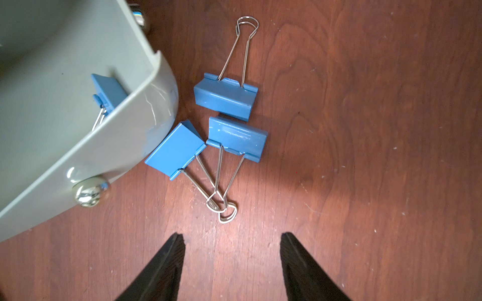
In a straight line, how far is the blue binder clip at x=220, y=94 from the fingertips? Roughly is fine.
Estimated at 4 inches.
